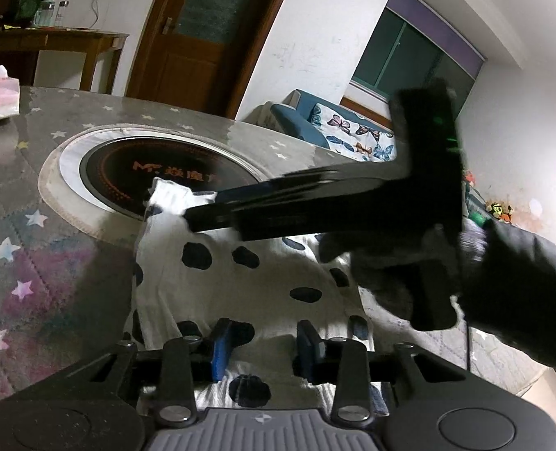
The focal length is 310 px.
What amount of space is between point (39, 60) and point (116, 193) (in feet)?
7.692

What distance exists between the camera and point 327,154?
28.82 inches

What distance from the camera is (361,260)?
7.95 inches

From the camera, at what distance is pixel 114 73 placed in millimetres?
1769

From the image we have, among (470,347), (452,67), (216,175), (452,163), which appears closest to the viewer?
(452,163)

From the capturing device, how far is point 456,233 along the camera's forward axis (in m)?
0.156

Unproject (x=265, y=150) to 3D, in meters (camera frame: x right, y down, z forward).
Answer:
(-0.022, -0.138, 0.549)

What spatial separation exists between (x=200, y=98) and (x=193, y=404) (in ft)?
8.286

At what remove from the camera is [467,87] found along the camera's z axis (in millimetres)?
3186

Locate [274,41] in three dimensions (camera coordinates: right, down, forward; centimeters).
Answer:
(-1.3, -138.1, 197.8)

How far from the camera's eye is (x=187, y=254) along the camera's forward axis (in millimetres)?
188

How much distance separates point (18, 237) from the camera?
0.165m

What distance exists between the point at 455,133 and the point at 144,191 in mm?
277

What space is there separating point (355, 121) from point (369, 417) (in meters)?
2.476

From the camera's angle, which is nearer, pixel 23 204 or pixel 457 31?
pixel 23 204

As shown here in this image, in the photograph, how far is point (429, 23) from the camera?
2602mm

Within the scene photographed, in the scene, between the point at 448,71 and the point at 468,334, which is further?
the point at 448,71

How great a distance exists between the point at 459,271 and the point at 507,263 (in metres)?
0.046

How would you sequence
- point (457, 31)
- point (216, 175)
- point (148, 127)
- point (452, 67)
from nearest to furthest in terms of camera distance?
point (216, 175) → point (148, 127) → point (457, 31) → point (452, 67)

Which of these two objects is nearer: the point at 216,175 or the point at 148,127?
the point at 216,175

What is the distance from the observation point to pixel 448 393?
59mm

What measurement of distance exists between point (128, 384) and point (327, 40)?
8.287 ft

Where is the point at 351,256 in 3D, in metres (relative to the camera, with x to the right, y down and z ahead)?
(0.052, 0.021, 0.210)
